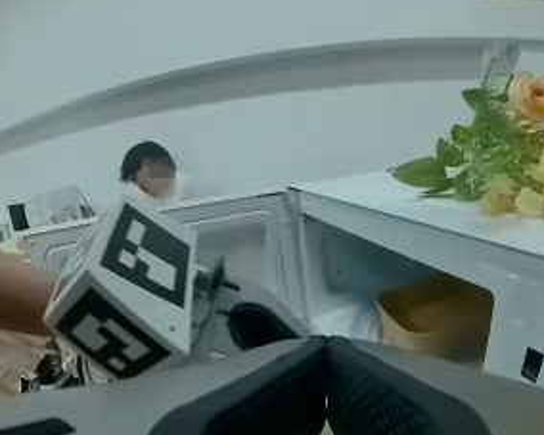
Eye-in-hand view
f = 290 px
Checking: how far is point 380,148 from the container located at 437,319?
103.9 centimetres

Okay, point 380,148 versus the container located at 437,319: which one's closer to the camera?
the container located at 437,319

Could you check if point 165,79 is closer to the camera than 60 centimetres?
nope

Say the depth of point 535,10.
74.1 centimetres

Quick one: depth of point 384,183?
34.2 centimetres

